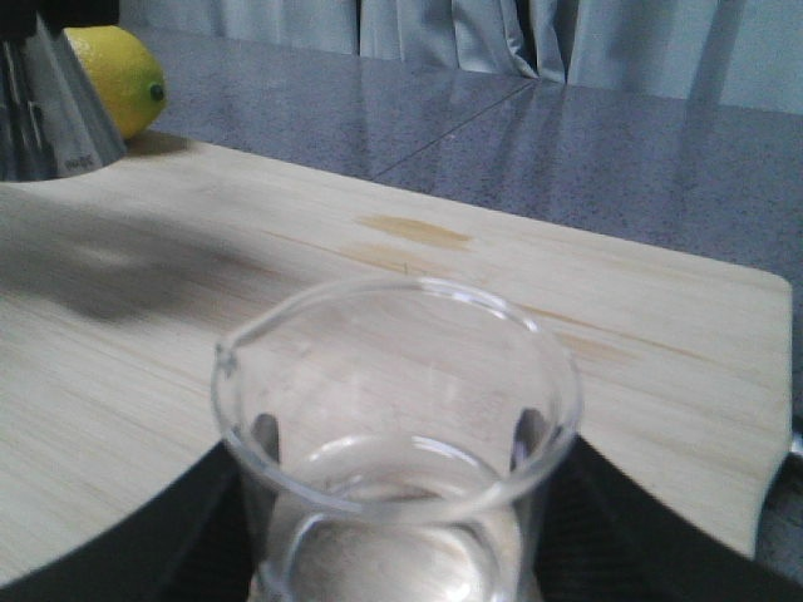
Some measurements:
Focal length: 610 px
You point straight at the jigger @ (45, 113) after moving 9.8 centimetres left and 5.6 centimetres up.
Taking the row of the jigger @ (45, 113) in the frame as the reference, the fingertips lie below it.
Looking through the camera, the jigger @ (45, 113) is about 17.0 centimetres away.
